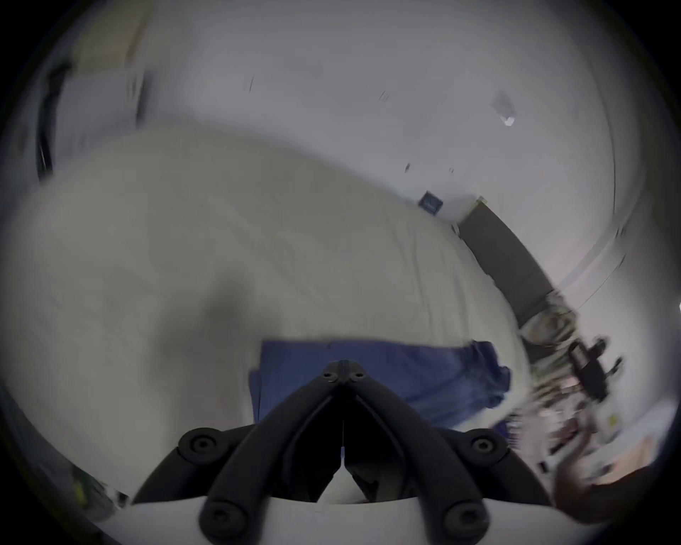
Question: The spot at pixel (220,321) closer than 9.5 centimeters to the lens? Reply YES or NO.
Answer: NO

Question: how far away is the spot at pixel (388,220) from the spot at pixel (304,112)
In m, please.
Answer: 0.709

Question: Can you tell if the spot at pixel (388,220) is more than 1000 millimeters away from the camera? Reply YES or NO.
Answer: NO

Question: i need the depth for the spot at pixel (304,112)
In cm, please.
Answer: 77.6

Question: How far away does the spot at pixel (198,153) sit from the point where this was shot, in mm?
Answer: 368

